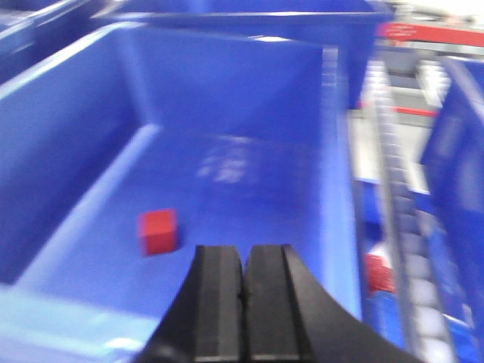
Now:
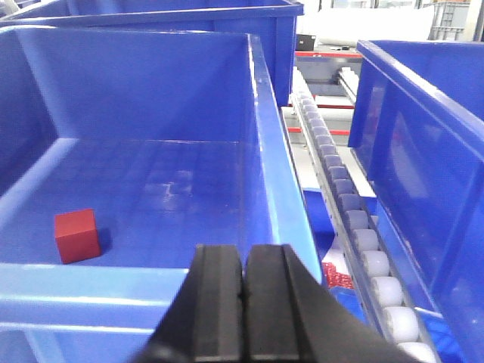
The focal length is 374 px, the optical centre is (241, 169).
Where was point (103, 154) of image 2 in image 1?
[181, 146]
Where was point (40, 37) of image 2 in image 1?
[137, 36]
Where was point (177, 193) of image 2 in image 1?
[244, 195]
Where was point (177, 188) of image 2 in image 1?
[245, 190]
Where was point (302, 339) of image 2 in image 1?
on the gripper
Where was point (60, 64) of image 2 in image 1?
[150, 61]
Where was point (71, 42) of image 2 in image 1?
[162, 42]
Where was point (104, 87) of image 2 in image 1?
[187, 84]
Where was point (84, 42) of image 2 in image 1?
[173, 43]
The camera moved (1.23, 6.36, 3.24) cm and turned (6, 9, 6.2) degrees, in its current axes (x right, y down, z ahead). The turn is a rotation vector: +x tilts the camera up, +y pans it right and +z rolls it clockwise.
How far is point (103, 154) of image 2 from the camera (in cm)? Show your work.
Match in image 1: (181, 146)
Lens distortion: small
With the camera's turn undone = (181, 146) rotated by (-6, -9, -6.2) degrees = (119, 195)
Parallax in y = 195 - 154 = 41 px
Pixels from centre = 195 - 169 = 26 px
Depth = (focal length · move down - pixels from centre · move ahead) / parallax = (374 · 6.36 - 26 · 3.24) / 41 = (2378.64 - 84.24) / 41 = 2294.4 / 41 = 56.0 cm
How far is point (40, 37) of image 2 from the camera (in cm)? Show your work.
Match in image 1: (137, 36)
Lens distortion: small
With the camera's turn undone = (137, 36) rotated by (-6, -9, -6.2) degrees = (62, 87)
Parallax in y = 87 - 37 = 50 px
Pixels from centre = 87 - 169 = -82 px
Depth = (focal length · move down - pixels from centre · move ahead) / parallax = (374 · 6.36 - (-82) · 3.24) / 50 = (2378.64 - (-265.68)) / 50 = 2644.32 / 50 = 52.9 cm
